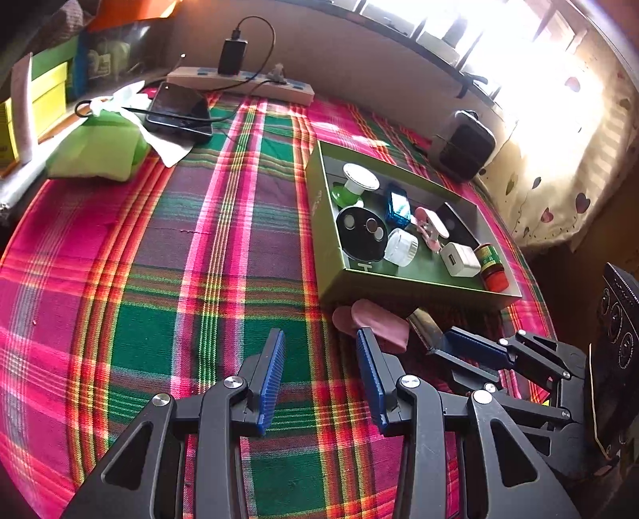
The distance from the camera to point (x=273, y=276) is 156 mm.
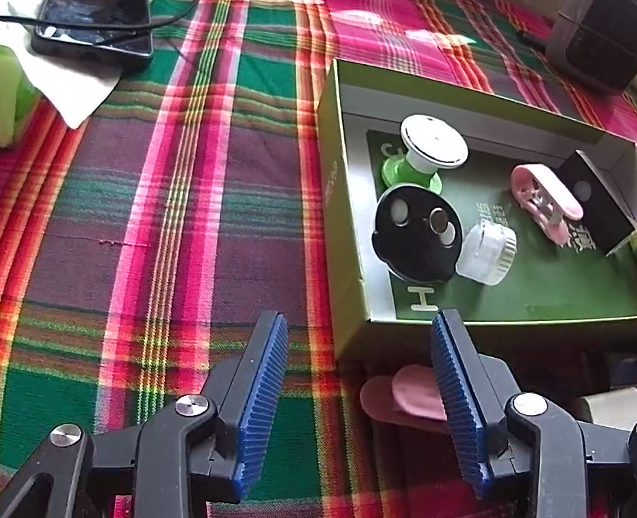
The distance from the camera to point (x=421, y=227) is 176 mm.
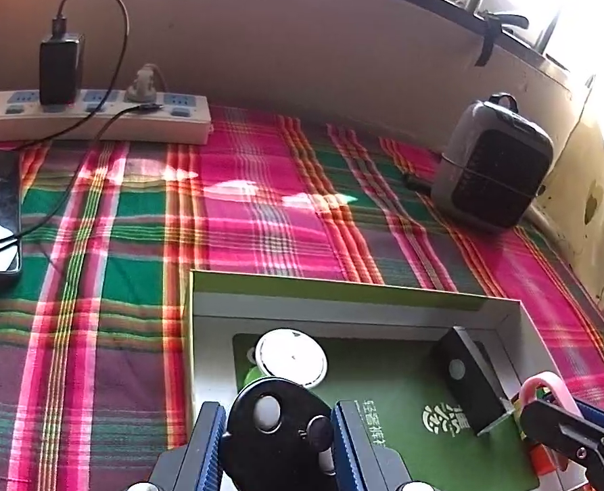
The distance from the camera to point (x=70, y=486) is 136 mm.
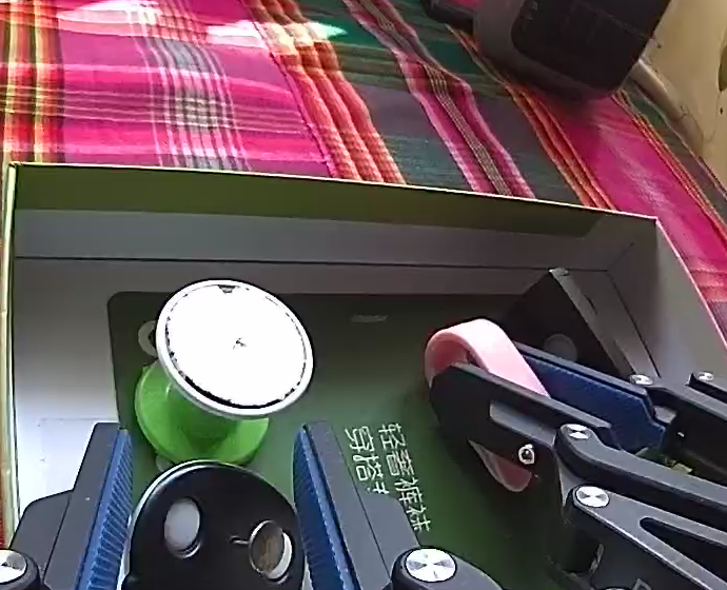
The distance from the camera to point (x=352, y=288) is 204 mm.
